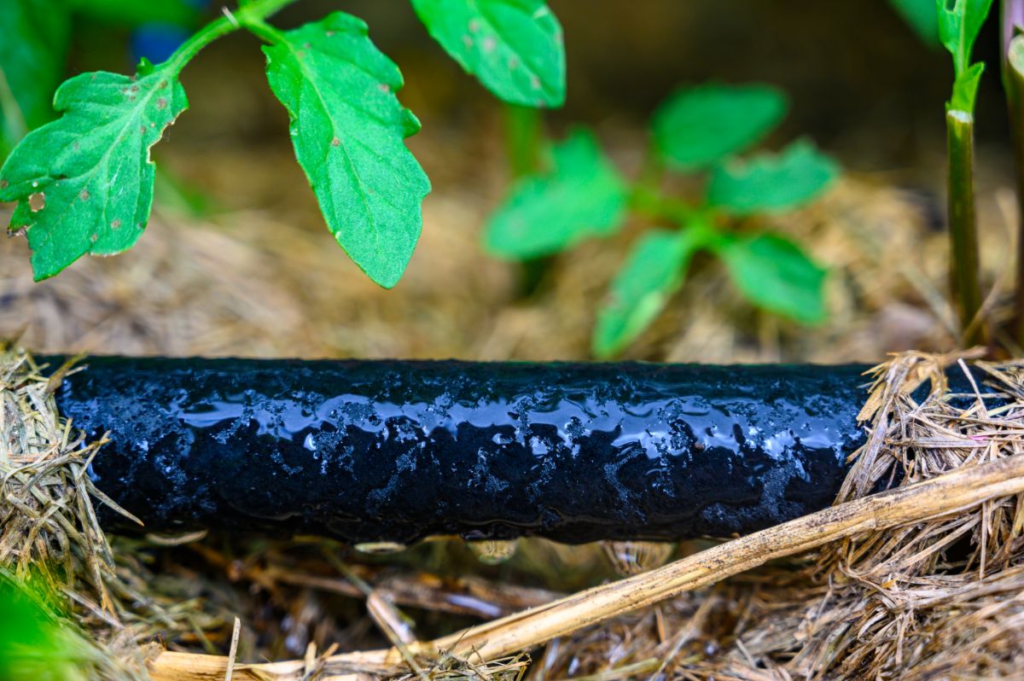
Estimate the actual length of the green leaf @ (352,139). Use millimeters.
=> I'd guess 28 millimeters.
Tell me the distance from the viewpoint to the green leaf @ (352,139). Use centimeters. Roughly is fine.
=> 11 centimeters or so.
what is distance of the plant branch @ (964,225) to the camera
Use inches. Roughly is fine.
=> The plant branch @ (964,225) sits about 5 inches away.
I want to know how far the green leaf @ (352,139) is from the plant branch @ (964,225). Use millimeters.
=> I get 72 millimeters.
